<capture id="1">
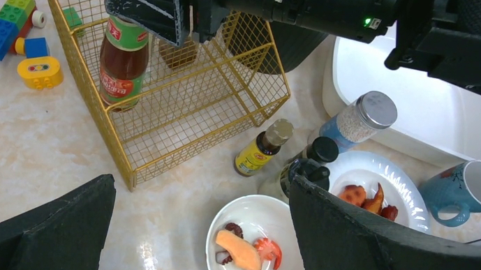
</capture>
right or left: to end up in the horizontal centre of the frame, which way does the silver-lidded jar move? left
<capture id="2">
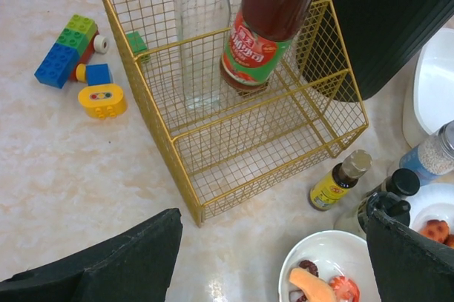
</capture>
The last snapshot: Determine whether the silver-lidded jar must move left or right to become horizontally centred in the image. left
